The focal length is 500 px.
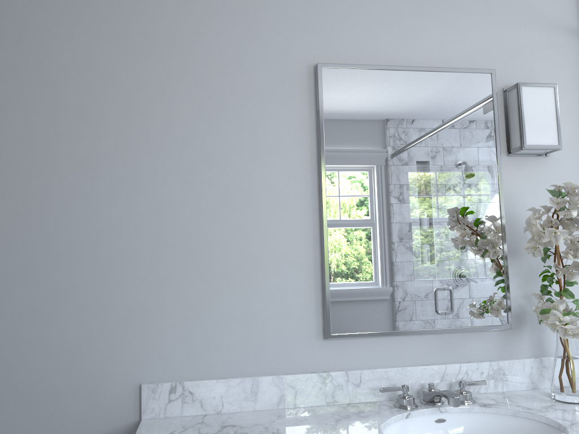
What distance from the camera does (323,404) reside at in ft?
5.58

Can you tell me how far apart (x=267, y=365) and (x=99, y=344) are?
55 cm

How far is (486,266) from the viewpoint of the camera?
183cm

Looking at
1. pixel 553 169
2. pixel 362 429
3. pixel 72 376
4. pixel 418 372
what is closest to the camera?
pixel 362 429

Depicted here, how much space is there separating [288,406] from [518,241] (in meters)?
1.05

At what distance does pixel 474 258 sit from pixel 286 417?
87 cm

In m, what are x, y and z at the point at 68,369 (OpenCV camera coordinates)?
(-0.71, 0.49, 1.60)

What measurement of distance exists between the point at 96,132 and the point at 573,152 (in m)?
1.78

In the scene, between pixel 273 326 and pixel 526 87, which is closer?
pixel 273 326

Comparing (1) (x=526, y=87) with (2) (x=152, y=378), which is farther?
(1) (x=526, y=87)

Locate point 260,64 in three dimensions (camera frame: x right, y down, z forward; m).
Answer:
(-0.10, -0.55, 1.80)

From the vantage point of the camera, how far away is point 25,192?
1.63 meters

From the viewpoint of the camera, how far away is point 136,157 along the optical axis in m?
1.70

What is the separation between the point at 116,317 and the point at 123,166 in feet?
1.65

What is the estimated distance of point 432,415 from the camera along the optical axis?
164 cm

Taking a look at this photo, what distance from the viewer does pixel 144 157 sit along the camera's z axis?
1.70m

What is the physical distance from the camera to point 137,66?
173 cm

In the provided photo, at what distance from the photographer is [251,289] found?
172cm

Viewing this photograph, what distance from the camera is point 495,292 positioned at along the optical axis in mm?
1831

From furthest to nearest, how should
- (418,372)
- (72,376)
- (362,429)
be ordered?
(418,372) → (72,376) → (362,429)

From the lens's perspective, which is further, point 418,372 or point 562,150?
point 562,150

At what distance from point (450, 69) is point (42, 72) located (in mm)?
1448

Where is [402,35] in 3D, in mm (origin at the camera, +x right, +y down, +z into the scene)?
(429, -687, 1895)
